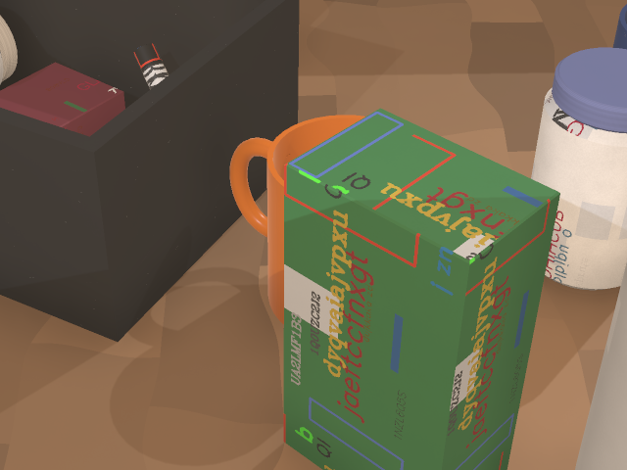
Along the camera's viewing axis, the point at (500, 448) is 0.493m out.
The jar at (599, 159) sits 0.560m from the camera.
Comparing the point at (26, 120) with the box at (408, 299), the object at greater depth is the point at (26, 120).
Between the point at (155, 25) and the point at (614, 240), the one that lies farther from the camera is the point at (155, 25).
Comparing the point at (132, 37) with the point at (599, 203), the object at greater depth is the point at (132, 37).
As far as I can tell, the point at (346, 211) is 0.414m from the camera.
The distance separating the jar at (599, 159) and the box at (408, 299) is roughly 0.195m.
